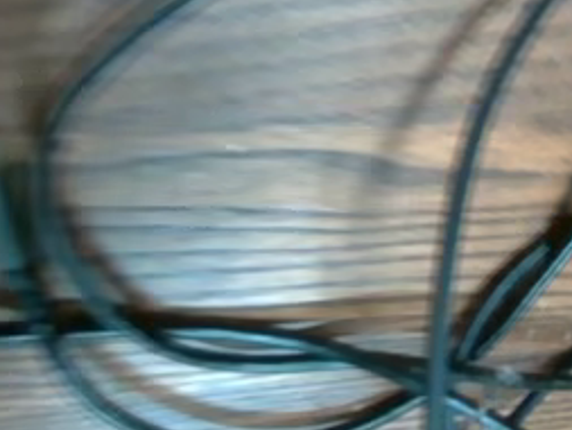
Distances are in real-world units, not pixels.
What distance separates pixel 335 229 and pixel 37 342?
76mm

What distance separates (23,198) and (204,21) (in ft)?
0.176

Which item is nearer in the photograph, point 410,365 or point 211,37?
point 211,37

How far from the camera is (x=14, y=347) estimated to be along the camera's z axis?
0.174 m

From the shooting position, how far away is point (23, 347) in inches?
6.86

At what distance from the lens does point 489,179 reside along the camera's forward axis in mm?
180

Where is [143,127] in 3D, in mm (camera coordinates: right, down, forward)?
(-30, -18, 156)

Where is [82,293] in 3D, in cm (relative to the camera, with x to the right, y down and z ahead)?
(-4.7, 1.8, 17.0)

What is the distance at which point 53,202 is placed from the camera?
15.9 centimetres

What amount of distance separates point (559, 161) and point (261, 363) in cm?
9.1

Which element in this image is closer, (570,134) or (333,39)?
(333,39)

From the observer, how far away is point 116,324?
17.4 cm

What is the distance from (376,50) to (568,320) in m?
0.102

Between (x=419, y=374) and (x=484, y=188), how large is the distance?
0.057 m

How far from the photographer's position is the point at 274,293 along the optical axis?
18.2 cm

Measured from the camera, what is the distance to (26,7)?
0.461 ft

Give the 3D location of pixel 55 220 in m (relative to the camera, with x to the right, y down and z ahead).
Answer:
(-0.050, 0.001, 0.161)

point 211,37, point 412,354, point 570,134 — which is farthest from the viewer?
point 412,354

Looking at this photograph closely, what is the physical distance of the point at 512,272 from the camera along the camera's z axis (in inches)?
7.68

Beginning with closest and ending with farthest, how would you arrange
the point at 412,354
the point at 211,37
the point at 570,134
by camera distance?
the point at 211,37, the point at 570,134, the point at 412,354

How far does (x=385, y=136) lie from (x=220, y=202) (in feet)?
0.133

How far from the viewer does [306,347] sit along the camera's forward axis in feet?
0.627

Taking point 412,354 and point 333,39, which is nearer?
point 333,39
